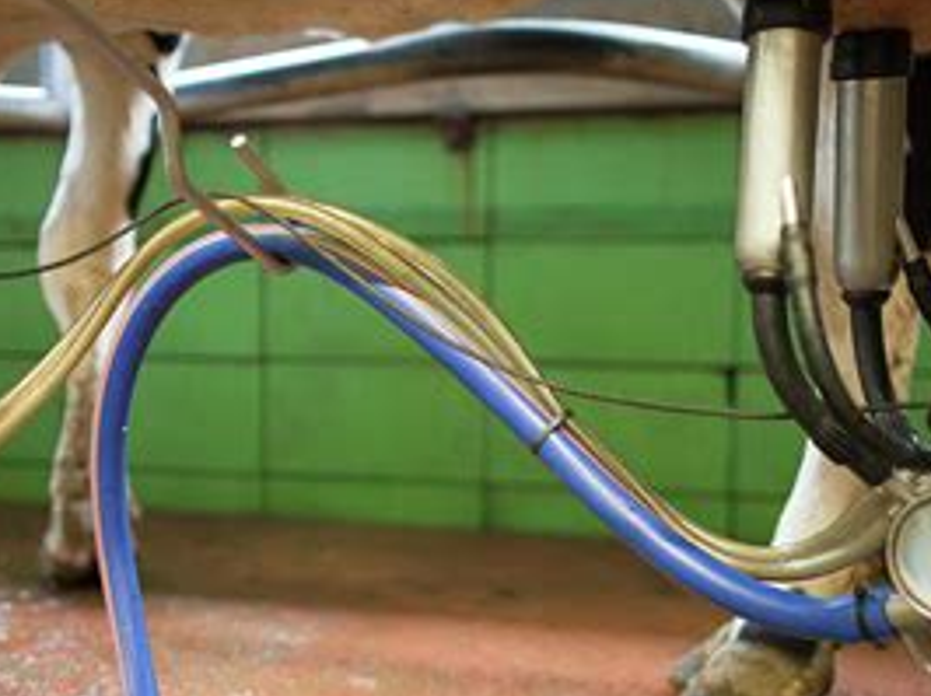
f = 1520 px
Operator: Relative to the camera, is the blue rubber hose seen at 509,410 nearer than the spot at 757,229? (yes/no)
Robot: No
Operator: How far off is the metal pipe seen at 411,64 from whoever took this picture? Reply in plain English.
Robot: 1.80 m or so.
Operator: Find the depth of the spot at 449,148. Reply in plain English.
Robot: It's 2.22 m away.
